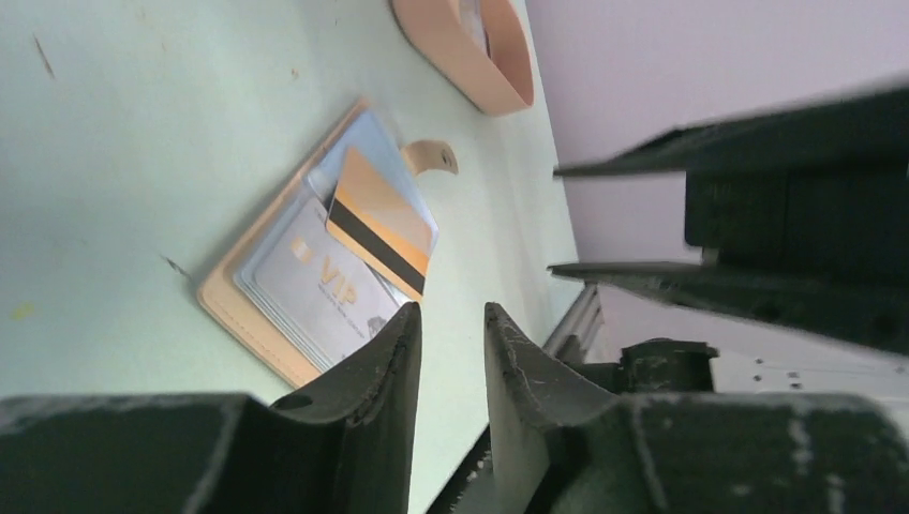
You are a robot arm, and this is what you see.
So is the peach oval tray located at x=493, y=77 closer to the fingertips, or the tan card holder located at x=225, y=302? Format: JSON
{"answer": "tan card holder"}

